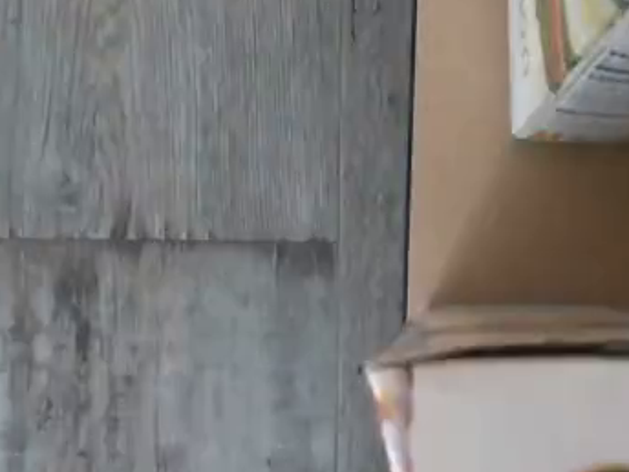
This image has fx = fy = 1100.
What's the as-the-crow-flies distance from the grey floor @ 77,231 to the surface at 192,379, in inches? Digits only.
2.7
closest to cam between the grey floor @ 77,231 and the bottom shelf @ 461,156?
bottom shelf
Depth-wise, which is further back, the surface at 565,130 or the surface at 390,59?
surface at 390,59
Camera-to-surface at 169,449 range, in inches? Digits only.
16.0
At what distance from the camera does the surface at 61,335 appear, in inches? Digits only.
16.3
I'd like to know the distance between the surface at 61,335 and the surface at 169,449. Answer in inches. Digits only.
2.3
